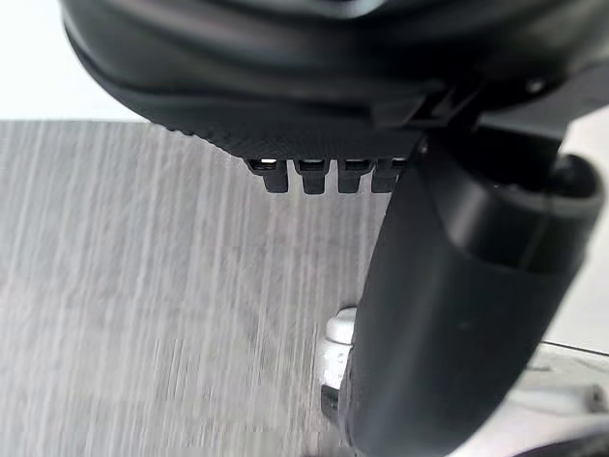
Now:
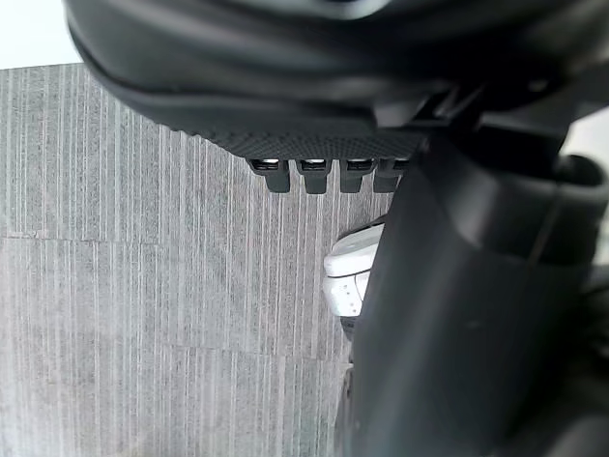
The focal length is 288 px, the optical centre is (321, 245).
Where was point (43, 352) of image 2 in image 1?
[28, 422]
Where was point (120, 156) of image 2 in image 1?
[155, 208]
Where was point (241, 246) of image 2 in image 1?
[274, 305]
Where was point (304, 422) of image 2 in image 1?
out of view
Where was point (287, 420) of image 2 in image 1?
out of view
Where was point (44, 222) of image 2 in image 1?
[56, 272]
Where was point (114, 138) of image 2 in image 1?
[151, 190]
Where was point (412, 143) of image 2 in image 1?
on the gripper
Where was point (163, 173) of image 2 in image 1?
[199, 227]
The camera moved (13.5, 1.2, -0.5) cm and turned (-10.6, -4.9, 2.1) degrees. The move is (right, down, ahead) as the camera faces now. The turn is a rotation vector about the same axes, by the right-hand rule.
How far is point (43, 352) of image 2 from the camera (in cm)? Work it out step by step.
In image 1: (28, 422)
Lens distortion: too large to triangulate
Depth ≈ 70.8 cm
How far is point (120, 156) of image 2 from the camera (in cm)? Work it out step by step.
In image 1: (155, 208)
Lens distortion: small
Corrected for the turn = (155, 208) rotated by (10.6, 4.9, -2.1) degrees = (179, 161)
Shift in x = 179 − 120 = 59 px
Pixels from centre = 179 − 321 = -142 px
Depth = (focal length × move right − pixels from centre × move ahead) ÷ shift = (288 × 13.5 − (-142) × (-0.5)) ÷ 59 = (3888 − 71) ÷ 59 = 3817 ÷ 59 = 64.7 cm
